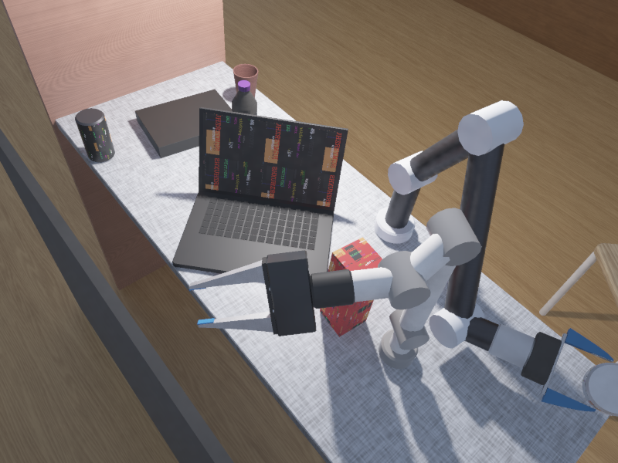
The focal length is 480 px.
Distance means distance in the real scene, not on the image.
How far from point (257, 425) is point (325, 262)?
0.876 metres

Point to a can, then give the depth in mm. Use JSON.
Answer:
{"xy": [95, 134], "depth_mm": 1137}

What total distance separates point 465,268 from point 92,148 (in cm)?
90.7

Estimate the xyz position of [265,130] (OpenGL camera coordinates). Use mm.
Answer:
(-98, 228, -1071)

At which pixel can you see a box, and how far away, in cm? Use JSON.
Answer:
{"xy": [178, 122], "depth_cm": 127.7}

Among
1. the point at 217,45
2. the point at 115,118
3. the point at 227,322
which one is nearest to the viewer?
the point at 227,322

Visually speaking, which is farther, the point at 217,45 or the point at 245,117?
the point at 217,45

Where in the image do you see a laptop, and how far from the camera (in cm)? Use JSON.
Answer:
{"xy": [261, 191], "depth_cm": 114.7}

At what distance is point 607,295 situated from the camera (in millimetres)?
2147

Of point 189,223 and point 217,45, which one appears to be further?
point 217,45

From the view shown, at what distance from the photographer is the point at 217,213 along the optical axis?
3.667 feet

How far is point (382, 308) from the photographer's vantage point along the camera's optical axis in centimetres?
100.9

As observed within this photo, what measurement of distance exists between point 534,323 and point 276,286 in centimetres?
66.1

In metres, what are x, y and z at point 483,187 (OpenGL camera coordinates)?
(0.294, 0.073, -0.803)

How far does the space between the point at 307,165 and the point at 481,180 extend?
16.80 inches

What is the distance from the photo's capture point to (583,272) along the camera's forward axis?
1799mm

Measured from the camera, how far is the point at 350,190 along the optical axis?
1.224 m

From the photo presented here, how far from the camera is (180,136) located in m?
1.242

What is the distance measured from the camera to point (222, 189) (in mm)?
1152

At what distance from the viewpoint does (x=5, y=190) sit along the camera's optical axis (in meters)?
2.220
